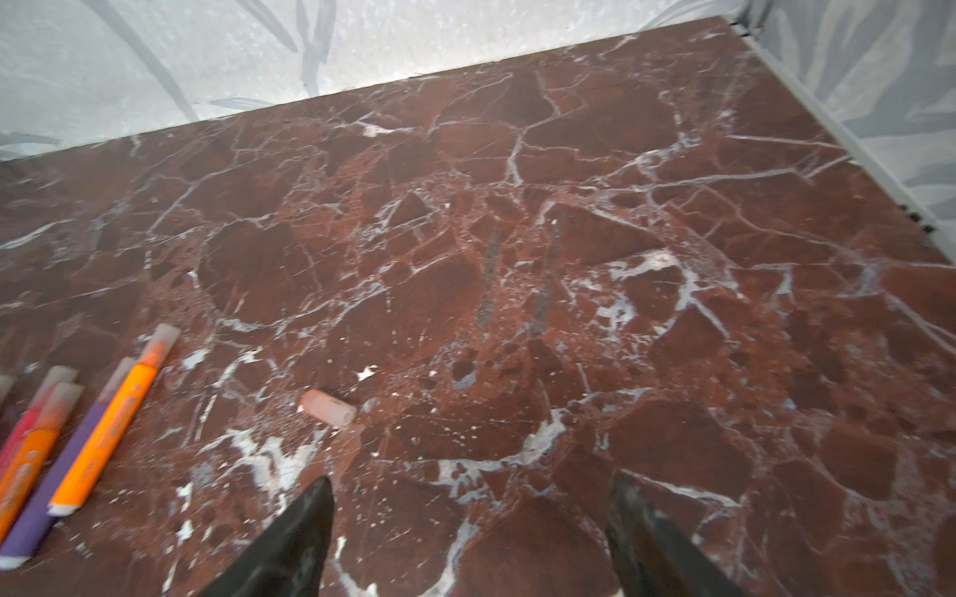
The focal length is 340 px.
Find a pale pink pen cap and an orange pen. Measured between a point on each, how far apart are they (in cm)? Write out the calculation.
Pale pink pen cap: pixel (333, 411), depth ≈ 22.9 cm
Orange pen: pixel (77, 483), depth ≈ 23.4 cm
Difference across the image ≈ 18.8 cm
Depth difference = 23.4 − 22.9 = 0.5 cm
Distance = √(difference across the image² + depth difference²) = √(18.8² + 0.5²) = 18.8 cm
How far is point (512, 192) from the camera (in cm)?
32.0
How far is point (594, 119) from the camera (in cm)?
35.3
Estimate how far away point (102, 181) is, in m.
0.46
